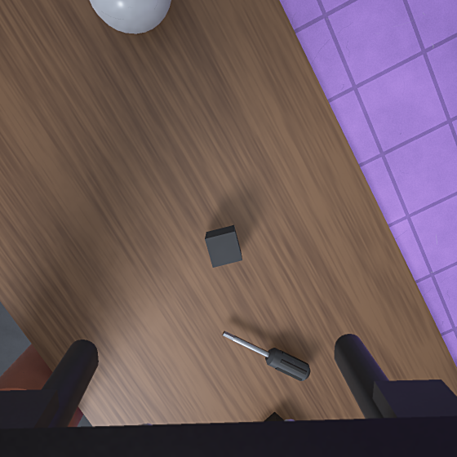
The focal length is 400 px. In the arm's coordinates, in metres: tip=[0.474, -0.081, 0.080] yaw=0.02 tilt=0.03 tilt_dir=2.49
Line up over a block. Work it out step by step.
Block: pixel (223, 246)
Where the gripper would land: (221, 248)
Gap right in the image ≈ 0.001 m
Gap up in the image ≈ 0.003 m
Image right, in the arm's axes = (cos(yaw), sin(yaw)) = (cos(0.02), sin(0.02)) = (1.000, 0.020)
Image up, in the arm's axes = (-sin(yaw), cos(yaw)) = (-0.020, 1.000)
Move = gap right × image right + gap up × image up = 0.001 × (1.000, 0.020) + 0.003 × (-0.020, 1.000) = (0.001, 0.003) m
Goal = tip + move = (0.474, -0.081) + (0.001, 0.003) = (0.475, -0.078) m
Length of the move = √(0.001² + 0.003²) = 0.003 m
Lined up to begin with (within 0.02 m)? 0.003 < 0.02, so yes
